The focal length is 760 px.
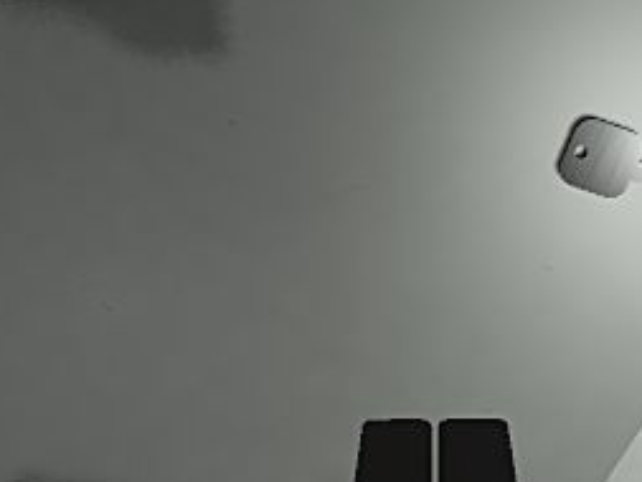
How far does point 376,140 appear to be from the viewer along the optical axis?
23.9cm

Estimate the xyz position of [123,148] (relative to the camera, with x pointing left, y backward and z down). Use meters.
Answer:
(0.063, -0.255, -0.030)

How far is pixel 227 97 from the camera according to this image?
242mm

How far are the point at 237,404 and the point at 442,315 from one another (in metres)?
0.08

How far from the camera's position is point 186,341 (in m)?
0.28

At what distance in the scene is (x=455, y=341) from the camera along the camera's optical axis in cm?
26.4

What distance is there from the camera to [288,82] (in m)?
0.24

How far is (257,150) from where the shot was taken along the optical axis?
247mm

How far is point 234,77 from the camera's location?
0.783ft

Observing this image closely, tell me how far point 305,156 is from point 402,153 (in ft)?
0.10

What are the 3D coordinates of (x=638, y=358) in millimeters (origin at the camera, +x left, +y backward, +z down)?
(-110, -255, 41)

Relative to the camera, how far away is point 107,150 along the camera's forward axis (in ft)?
0.84
